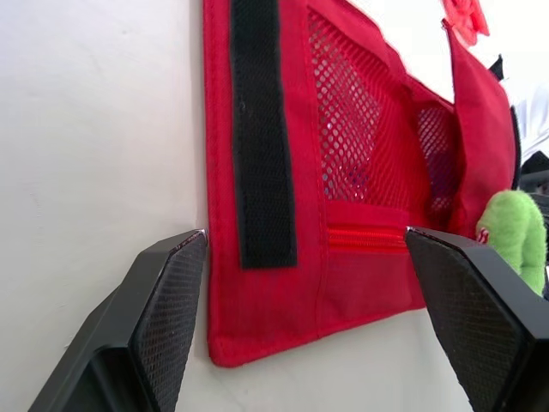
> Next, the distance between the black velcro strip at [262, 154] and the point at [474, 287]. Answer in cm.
They're about 7.6 cm apart.
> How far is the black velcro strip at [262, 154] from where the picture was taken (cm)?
It's roughly 11.8 cm from the lens.
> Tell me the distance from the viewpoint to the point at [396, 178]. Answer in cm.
About 18.0 cm from the camera.
